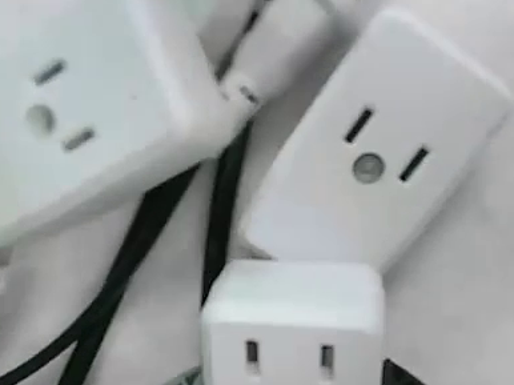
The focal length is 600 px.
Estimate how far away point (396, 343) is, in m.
0.122
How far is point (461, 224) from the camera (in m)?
0.113
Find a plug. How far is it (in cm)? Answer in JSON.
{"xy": [398, 123], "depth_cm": 10.2}
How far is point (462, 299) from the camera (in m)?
0.117
